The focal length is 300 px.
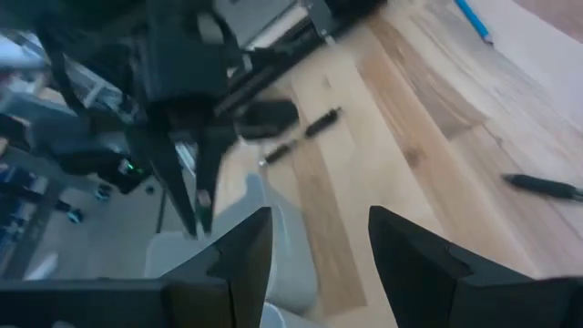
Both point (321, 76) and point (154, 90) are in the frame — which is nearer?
point (154, 90)

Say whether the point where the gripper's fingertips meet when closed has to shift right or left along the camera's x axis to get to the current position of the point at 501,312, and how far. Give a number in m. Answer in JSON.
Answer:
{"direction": "right", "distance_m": 0.023}

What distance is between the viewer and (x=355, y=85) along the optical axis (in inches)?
15.98

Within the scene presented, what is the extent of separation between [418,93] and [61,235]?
4038 millimetres

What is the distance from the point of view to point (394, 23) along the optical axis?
41.5cm

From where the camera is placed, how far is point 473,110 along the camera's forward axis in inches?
11.37

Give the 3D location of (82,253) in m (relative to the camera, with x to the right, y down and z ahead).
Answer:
(-1.920, 0.804, 2.682)

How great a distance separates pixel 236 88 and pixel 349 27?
0.778 ft

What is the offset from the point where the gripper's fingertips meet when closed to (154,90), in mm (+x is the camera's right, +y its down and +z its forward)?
(-93, -64, 68)

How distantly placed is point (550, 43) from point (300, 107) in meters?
0.295

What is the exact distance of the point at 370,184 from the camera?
1.053 ft

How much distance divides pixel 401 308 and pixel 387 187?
23.7 centimetres

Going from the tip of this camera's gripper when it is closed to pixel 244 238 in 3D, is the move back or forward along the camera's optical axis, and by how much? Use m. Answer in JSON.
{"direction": "back", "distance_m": 0.031}

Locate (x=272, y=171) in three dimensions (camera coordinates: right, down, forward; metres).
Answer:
(-0.028, 0.008, 0.428)

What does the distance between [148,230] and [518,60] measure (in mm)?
2336

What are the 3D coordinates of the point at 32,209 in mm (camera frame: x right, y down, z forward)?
(-2727, 453, 3074)

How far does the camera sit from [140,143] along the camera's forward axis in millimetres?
200

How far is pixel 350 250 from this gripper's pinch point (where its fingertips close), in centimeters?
20.8

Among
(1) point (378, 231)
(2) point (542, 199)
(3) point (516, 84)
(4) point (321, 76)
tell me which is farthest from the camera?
(4) point (321, 76)

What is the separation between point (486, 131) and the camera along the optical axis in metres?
0.272

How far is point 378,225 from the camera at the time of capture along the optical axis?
9.4 cm

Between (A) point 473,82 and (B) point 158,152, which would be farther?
(A) point 473,82

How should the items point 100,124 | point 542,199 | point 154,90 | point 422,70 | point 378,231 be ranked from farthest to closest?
point 422,70
point 542,199
point 100,124
point 154,90
point 378,231

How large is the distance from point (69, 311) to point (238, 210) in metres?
0.339

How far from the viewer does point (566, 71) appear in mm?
255

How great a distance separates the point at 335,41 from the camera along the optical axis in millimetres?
480
